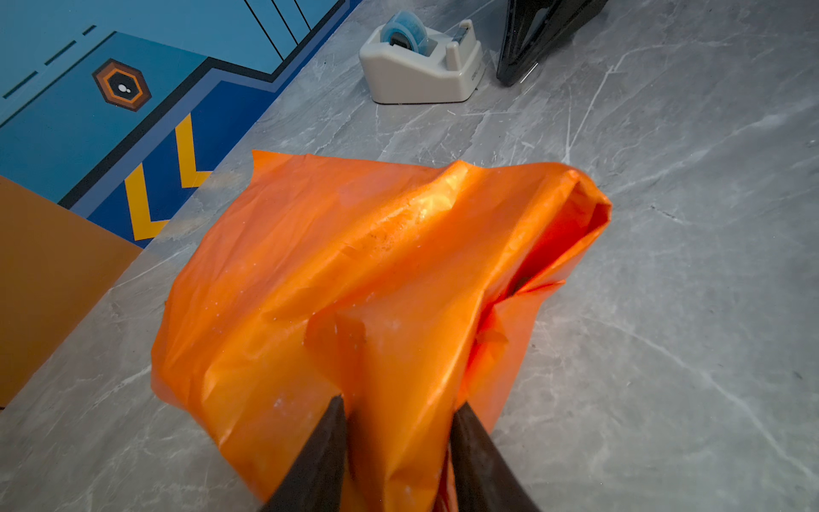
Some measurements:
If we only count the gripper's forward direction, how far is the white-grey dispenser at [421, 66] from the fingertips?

About 247 millimetres

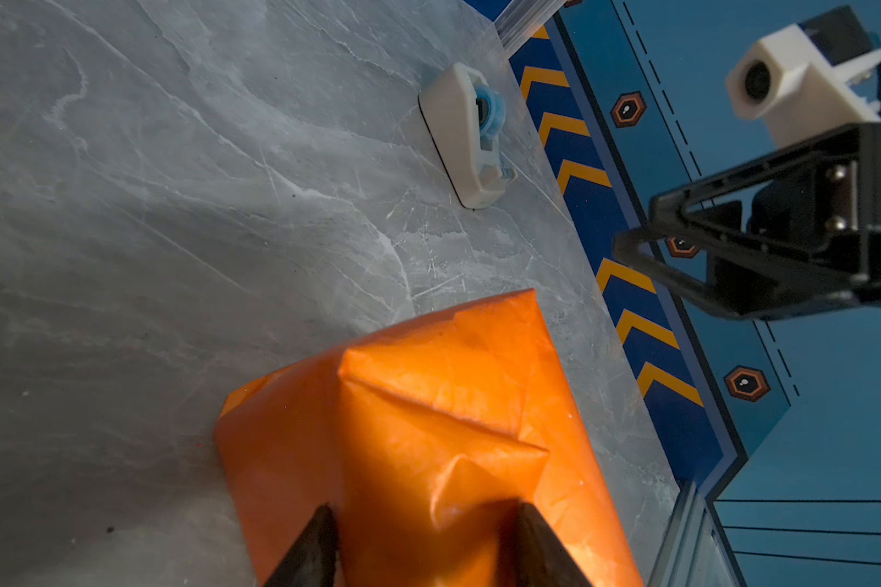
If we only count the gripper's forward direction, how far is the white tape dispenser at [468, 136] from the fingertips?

About 311 millimetres

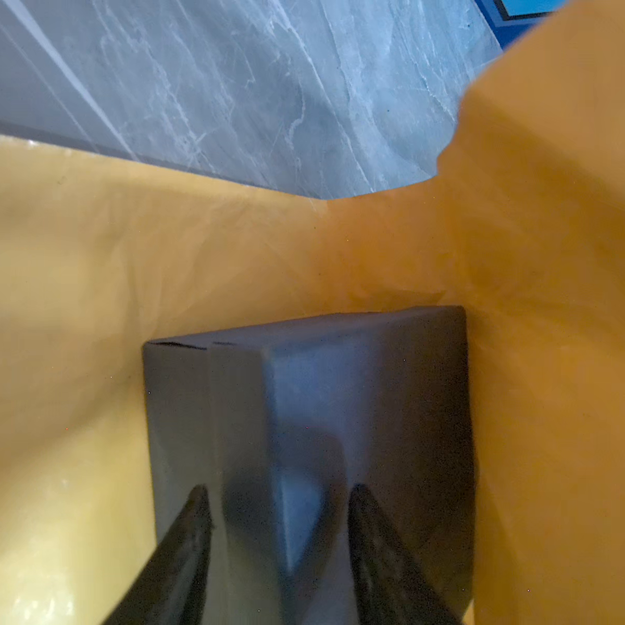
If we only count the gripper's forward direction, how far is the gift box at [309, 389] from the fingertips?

About 10 millimetres

